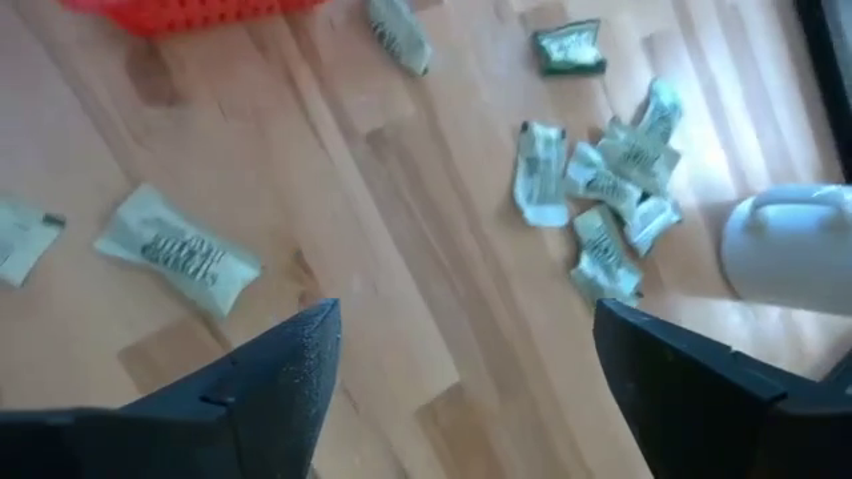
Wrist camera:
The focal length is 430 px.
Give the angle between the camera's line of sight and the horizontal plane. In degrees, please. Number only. 69
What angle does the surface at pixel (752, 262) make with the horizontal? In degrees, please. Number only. 88
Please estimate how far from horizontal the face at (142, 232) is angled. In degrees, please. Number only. 7
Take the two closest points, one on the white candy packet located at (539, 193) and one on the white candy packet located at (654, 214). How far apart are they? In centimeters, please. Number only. 5.1
